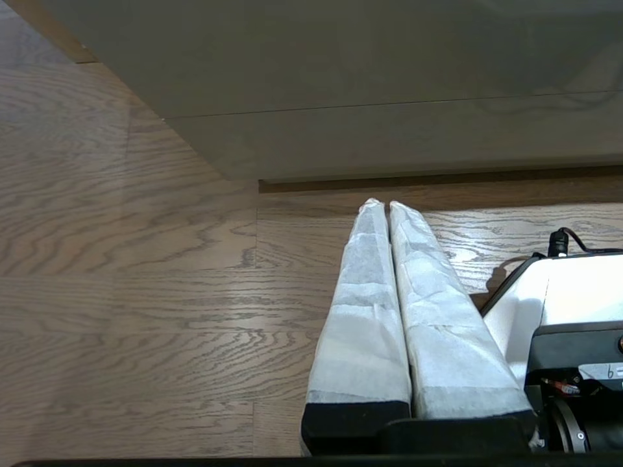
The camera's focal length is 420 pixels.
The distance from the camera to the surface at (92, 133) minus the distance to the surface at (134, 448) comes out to 169 millimetres.
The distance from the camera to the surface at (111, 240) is 968 millimetres.
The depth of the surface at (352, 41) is 421 millimetres.
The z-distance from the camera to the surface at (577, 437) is 504 millimetres.
